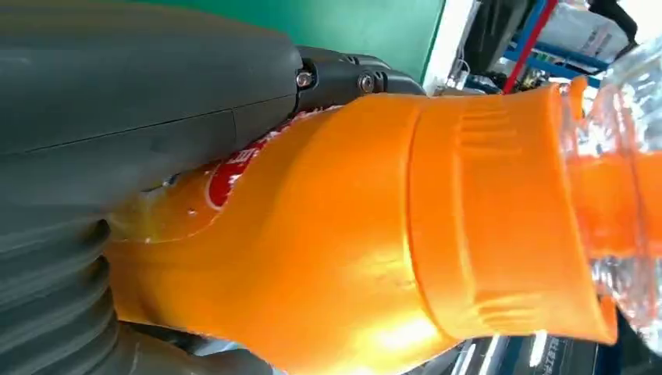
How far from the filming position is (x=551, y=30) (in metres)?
2.105

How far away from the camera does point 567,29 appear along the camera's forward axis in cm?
205.8

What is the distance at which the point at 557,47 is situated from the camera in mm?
2128

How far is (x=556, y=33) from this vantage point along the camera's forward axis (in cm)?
209.7

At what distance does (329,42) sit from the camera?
0.473m

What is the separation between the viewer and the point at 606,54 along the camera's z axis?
2001 millimetres
